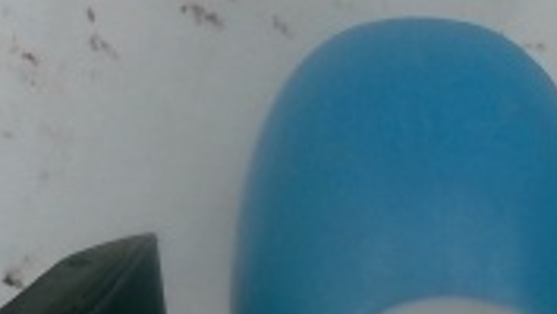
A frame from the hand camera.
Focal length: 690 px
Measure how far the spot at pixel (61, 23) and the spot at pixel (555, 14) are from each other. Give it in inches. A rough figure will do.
The distance is about 7 in.
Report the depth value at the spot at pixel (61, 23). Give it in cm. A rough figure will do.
About 25 cm from the camera.
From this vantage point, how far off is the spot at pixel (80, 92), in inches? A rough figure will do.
The camera is 10 in from the spot at pixel (80, 92).
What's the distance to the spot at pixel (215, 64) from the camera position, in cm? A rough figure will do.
I'd estimate 25 cm.
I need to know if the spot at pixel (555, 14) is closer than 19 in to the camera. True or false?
true
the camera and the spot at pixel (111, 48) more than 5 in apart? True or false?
true
